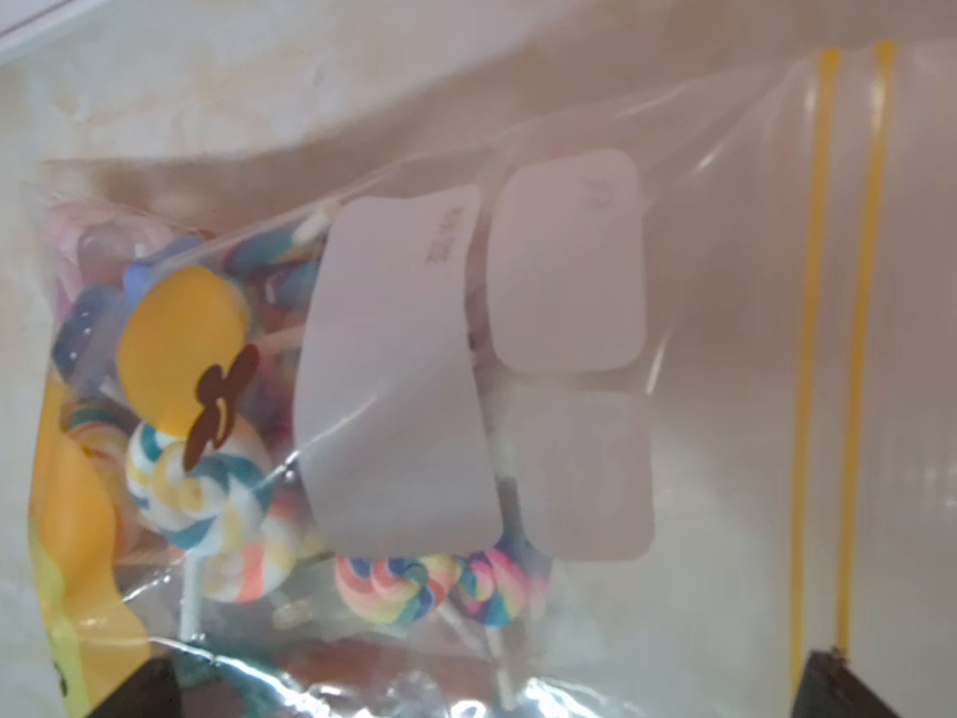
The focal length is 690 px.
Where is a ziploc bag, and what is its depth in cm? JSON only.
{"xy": [397, 335], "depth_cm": 10.0}
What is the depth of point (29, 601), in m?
0.22
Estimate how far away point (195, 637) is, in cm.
12.6
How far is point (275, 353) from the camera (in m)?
0.11
